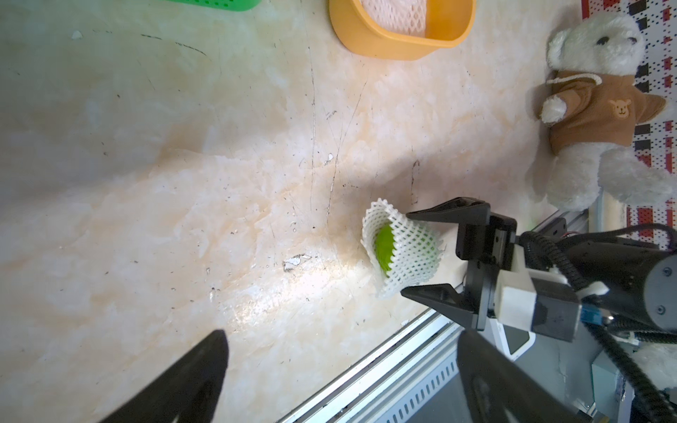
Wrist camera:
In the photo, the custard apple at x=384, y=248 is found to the right of the gripper.
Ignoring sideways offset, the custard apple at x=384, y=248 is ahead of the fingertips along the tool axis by 14.4 centimeters.
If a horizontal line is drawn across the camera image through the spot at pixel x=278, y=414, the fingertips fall above it.
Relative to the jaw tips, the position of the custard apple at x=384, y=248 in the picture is higher.
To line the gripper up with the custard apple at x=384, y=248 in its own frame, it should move 4.5 centimeters to the right and 6.0 centimeters down.
